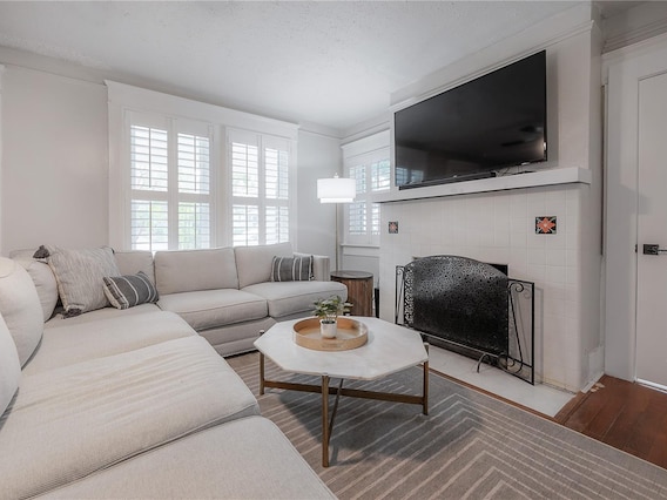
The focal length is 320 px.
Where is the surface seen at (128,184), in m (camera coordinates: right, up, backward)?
(-1.95, 0.62, -2.92)

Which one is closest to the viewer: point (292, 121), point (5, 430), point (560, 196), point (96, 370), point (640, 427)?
point (5, 430)

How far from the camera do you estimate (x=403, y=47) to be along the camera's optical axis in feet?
8.34

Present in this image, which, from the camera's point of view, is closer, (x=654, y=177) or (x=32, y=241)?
(x=654, y=177)

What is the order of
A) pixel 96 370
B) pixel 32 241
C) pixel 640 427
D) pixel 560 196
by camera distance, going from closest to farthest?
1. pixel 96 370
2. pixel 640 427
3. pixel 560 196
4. pixel 32 241

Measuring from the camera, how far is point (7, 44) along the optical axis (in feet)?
7.75

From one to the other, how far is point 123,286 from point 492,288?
2.70m

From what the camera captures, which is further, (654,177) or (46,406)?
(654,177)

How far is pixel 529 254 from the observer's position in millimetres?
2295

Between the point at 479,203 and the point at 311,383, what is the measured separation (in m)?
1.86

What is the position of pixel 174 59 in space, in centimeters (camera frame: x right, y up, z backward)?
(-137, 163, -265)

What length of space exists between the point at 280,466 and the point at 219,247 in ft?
9.87

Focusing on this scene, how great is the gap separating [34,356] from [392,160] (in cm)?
312

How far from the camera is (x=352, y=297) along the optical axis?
3.45 metres

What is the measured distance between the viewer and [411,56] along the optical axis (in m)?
2.68

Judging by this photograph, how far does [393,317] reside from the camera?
10.9ft

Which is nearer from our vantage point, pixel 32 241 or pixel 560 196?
pixel 560 196

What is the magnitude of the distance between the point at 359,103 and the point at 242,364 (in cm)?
303

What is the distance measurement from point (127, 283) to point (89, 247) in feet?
2.85

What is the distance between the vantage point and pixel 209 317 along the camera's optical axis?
93.3 inches

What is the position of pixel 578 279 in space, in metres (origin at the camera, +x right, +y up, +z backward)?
(1.53, -0.19, -2.08)

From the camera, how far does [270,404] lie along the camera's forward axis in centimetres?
184

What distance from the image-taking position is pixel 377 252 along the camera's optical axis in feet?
13.5
